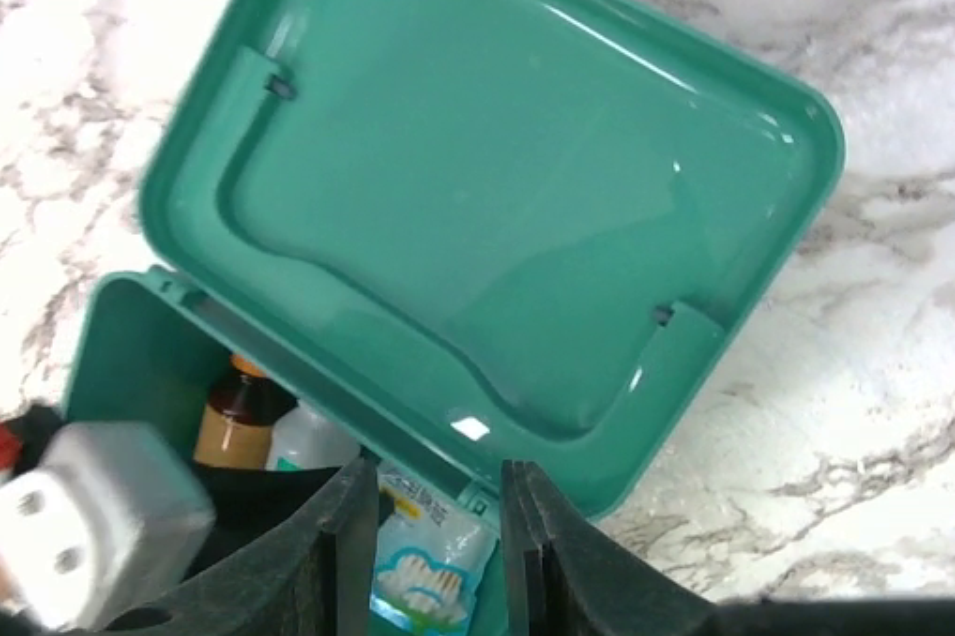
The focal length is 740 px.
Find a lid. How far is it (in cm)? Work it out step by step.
Pixel: (492, 190)
Edge pixels: (210, 46), (723, 347)
Span in the image = √((723 - 210)² + (347 - 46)²) = 595 px
Actual span ≈ 21.6 cm
Distance = focal length · actual span / span in the image = 740 · 21.6 / 595 = 26.9 cm
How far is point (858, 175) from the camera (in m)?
0.29
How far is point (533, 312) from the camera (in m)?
0.27
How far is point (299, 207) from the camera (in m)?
0.29
